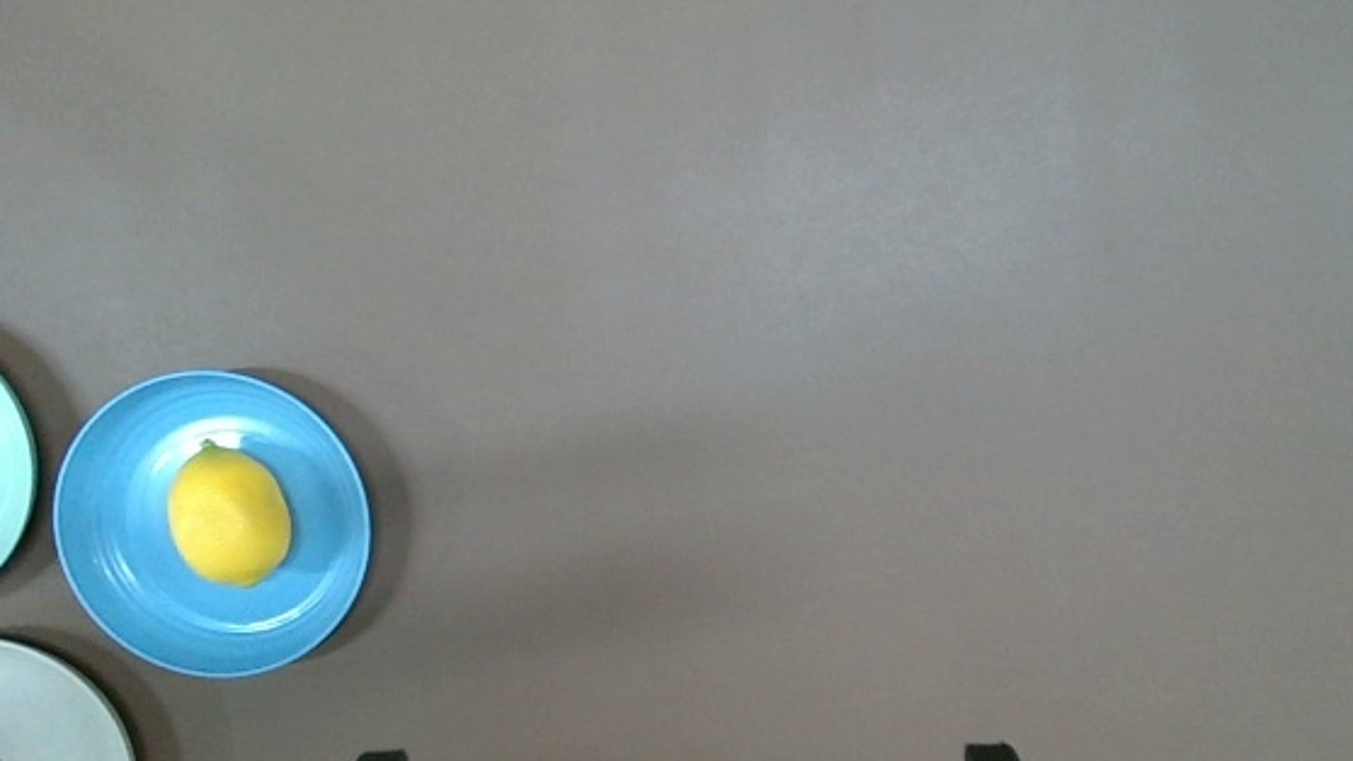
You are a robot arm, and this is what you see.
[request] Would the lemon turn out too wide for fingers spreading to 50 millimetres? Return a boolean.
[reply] true
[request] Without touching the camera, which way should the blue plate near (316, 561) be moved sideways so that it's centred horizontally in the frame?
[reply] right
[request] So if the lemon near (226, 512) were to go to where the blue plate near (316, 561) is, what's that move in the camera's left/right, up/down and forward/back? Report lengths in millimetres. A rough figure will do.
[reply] 28 millimetres right, then 37 millimetres down, then 55 millimetres forward
